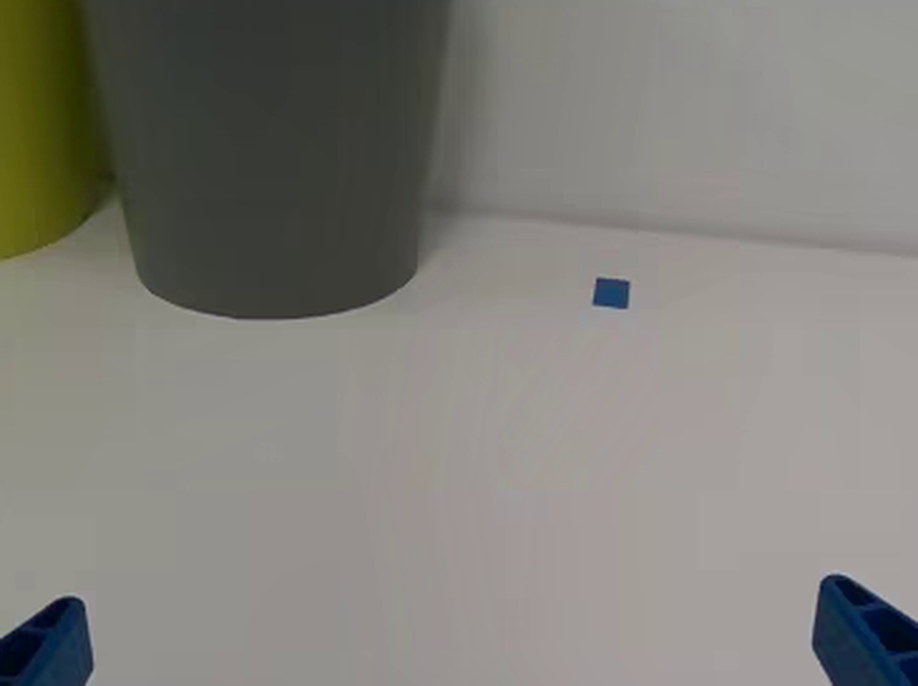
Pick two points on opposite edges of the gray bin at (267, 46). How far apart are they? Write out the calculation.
True size ≈ 16.3 cm
Edges: (93, 53), (437, 75)
Apparent size = √((437 - 93)² + (75 - 53)²) = 345 px
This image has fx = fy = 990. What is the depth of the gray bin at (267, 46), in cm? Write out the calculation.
Depth = focal length · true size / apparent size = 990 · 16.3 / 345 = 46.8 cm
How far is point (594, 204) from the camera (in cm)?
63.6
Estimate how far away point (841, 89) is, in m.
0.580
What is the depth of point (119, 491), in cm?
36.3
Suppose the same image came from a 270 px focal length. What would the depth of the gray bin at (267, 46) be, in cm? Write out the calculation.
Depth = focal length · true size / apparent size = 270 · 16.3 / 345 = 12.8 cm
